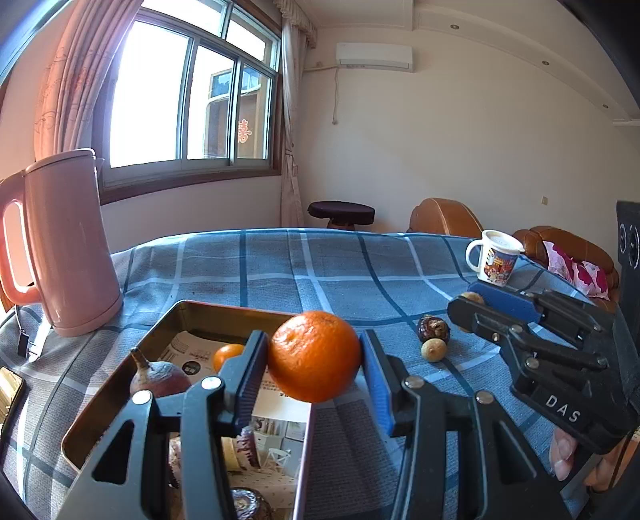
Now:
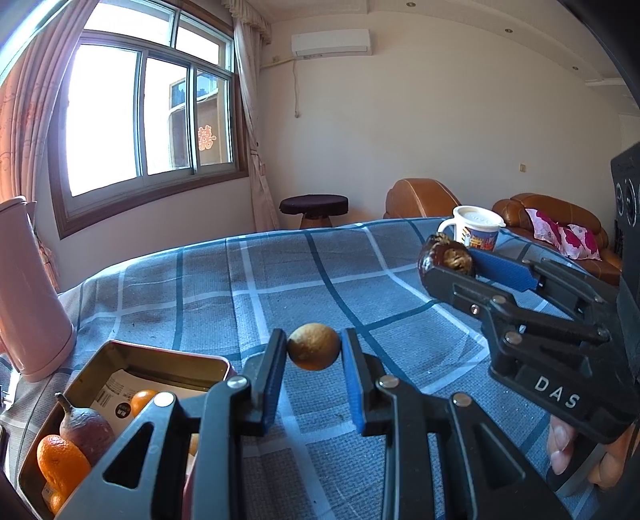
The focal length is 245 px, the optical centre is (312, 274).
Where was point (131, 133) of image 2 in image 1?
[174, 116]
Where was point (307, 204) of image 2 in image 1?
[335, 210]
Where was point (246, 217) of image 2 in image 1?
[274, 214]
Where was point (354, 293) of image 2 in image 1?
[397, 291]
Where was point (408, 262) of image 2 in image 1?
[440, 272]
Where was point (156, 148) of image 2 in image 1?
[197, 135]
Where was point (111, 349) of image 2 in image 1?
[182, 309]
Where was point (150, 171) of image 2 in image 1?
[189, 156]
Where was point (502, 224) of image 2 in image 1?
[522, 250]
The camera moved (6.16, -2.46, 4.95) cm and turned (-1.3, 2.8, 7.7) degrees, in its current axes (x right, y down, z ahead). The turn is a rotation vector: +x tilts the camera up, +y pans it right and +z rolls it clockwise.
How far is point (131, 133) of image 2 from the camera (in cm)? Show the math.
Match in image 1: (174, 116)
Lens distortion: too large to triangulate
Depth ≈ 92.0 cm
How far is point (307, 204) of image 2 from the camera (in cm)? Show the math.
Match in image 1: (335, 210)
Lens distortion: small
Without the rotation = (335, 210) rotated by (1.3, -2.8, -7.7) degrees = (314, 202)
Parallax in x = 314 - 307 = 7 px, too small to triangulate
Depth ≈ 195.3 cm
